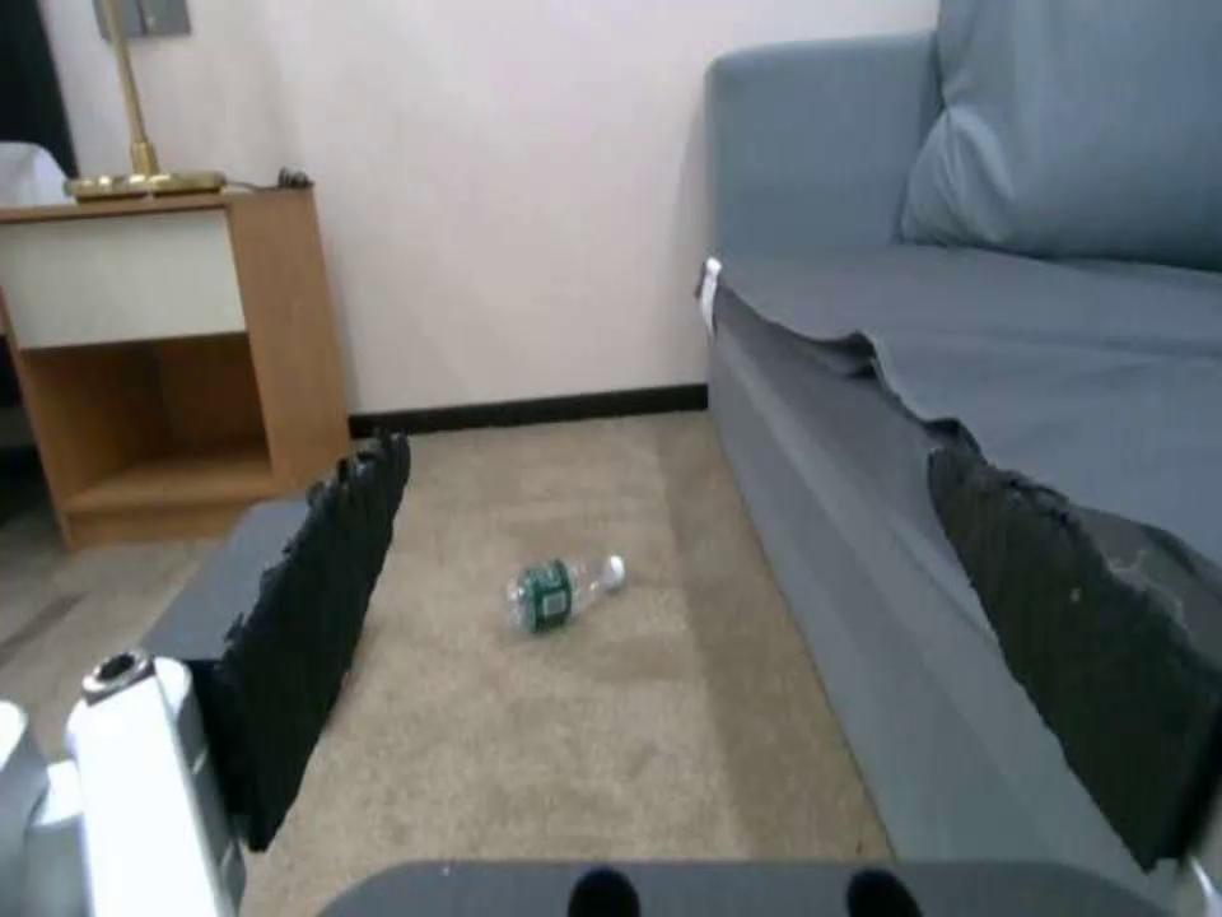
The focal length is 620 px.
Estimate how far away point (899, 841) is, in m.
0.501
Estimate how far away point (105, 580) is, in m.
1.020
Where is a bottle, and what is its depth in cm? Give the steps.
Pixel: (554, 590)
Edges: (510, 608), (625, 570)
Apparent size = √((625 - 510)² + (608 - 570)²) = 121 px
Real size ≈ 17.6 cm
Depth = focal length · real size / apparent size = 620 · 17.6 / 121 = 90.2 cm
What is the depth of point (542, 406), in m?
1.498
